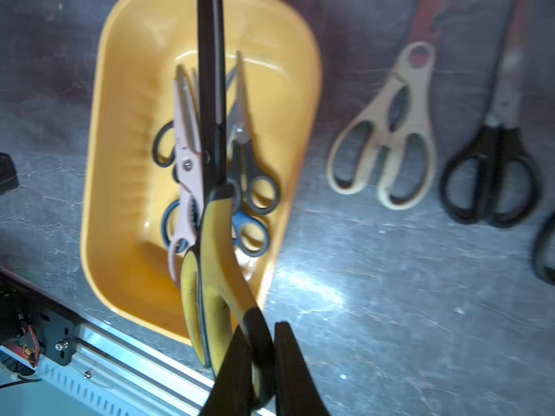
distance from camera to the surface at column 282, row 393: 64 mm
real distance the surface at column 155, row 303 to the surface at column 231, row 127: 170 mm
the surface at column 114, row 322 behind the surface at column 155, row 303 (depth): 69 mm
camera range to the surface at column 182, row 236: 223 mm
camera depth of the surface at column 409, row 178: 213 mm
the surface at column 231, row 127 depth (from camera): 218 mm
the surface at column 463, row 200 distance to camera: 211 mm
